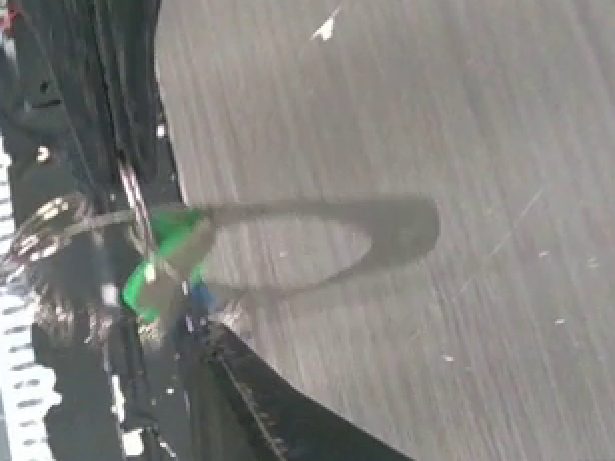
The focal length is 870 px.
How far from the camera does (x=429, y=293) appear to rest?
0.48 m

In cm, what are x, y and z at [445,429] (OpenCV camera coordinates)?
(6.7, 10.1, 46.7)

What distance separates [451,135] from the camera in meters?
0.49

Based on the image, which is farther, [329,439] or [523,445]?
[523,445]

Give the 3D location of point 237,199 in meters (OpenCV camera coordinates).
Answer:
(-0.041, -0.017, 0.493)

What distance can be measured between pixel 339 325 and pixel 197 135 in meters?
0.13

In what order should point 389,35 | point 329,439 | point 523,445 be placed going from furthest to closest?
1. point 389,35
2. point 523,445
3. point 329,439

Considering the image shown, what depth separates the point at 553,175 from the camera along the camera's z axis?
485mm

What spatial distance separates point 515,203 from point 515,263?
0.03 meters

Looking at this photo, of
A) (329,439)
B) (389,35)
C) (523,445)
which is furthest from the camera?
(389,35)

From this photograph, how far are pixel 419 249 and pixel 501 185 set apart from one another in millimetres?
53

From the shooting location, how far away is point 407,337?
1.561ft

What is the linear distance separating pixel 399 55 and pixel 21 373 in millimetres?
279

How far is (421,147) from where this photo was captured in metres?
0.49

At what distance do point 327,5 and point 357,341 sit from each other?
7.47 inches

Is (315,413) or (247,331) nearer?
(315,413)

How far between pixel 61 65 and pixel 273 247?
0.34 meters

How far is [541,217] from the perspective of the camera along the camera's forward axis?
0.48 m

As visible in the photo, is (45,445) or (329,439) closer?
(329,439)

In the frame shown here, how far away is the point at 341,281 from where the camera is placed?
0.48 m

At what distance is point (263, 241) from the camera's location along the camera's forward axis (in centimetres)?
48.8

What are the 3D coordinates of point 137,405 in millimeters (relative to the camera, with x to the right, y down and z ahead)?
(-95, 98, 476)

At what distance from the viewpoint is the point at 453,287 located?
0.48 m
